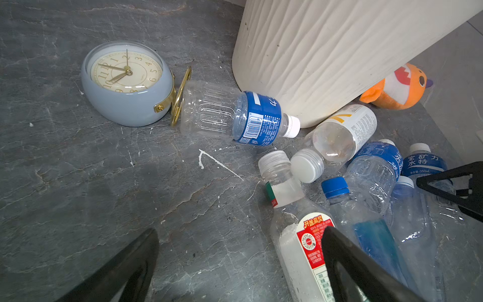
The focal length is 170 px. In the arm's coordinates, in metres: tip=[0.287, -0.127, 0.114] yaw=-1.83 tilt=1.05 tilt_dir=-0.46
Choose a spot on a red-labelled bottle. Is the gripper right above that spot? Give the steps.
Red-labelled bottle: pixel (303, 248)
Spot straight below the gripper: (207, 247)
Gap right in the picture ≈ 0.078 m
Gap up in the picture ≈ -0.003 m
Picture right, in the arm's axes = (cos(yaw), sin(yaw)) = (cos(-1.83), sin(-1.83)) = (-0.256, -0.967)
Picture up, in the arm's axes = (-sin(yaw), cos(yaw)) = (0.967, -0.256)
Move = gap right × picture right + gap up × picture up = 0.078 × (-0.256, -0.967) + (-0.003) × (0.967, -0.256) = (-0.023, -0.075) m
Target = tip + move = (0.287, -0.127) + (-0.023, -0.075) = (0.264, -0.202) m
Distance to move = √((-0.023)² + (-0.075)²) = 0.078 m
Lined up (within 0.02 m)? 0.078 ≥ 0.02, so no
